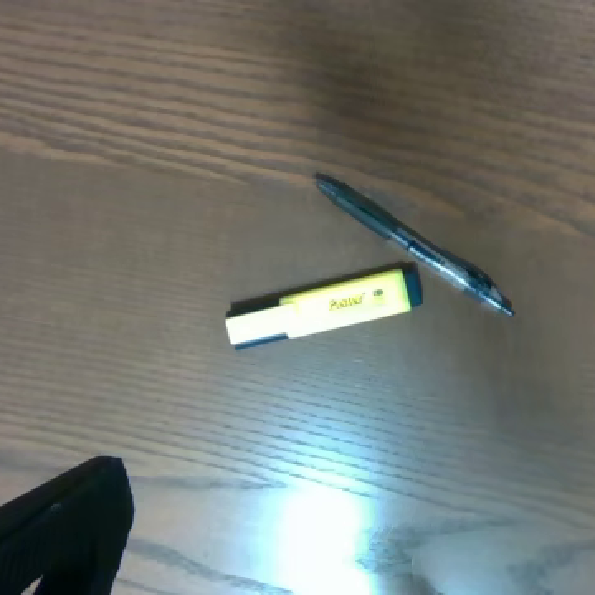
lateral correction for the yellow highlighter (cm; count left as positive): +4.6
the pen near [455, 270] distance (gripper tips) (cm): 23.9
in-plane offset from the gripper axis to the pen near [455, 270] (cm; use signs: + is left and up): [-5.0, -5.5]
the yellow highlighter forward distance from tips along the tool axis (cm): 20.9
